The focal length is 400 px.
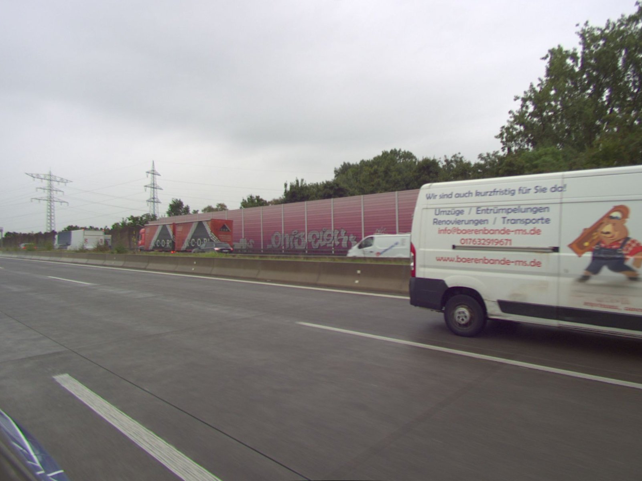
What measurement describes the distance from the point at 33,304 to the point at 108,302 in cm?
194

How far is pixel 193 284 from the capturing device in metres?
15.1

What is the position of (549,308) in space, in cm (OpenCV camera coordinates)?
(311, 90, 529)

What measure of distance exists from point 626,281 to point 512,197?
1763mm

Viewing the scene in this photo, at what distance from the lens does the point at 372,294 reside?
7.46m

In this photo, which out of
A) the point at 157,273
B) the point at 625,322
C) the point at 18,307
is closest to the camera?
the point at 625,322

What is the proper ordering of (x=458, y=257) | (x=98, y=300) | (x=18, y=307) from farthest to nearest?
(x=98, y=300)
(x=18, y=307)
(x=458, y=257)

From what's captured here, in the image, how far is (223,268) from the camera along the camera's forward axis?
18497mm

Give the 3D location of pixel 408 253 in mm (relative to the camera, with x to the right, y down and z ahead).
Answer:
(1516, 212, 6850)

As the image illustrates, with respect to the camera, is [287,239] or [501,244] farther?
[287,239]

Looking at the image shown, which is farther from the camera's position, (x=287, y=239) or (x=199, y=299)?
(x=287, y=239)

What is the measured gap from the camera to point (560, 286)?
5217mm

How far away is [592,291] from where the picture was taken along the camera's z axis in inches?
195

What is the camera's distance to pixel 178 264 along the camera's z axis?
848 inches

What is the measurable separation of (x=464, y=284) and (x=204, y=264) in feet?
51.6

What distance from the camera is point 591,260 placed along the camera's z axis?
16.5ft

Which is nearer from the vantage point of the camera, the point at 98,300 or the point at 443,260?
the point at 443,260

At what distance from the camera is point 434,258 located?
6.51 metres

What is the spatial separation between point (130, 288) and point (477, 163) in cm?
3010

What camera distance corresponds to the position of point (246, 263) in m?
17.3

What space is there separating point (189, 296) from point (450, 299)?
8061 millimetres

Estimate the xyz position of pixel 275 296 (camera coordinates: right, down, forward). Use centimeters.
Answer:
(-128, 154, 1139)

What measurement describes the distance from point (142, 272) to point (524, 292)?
2146 cm
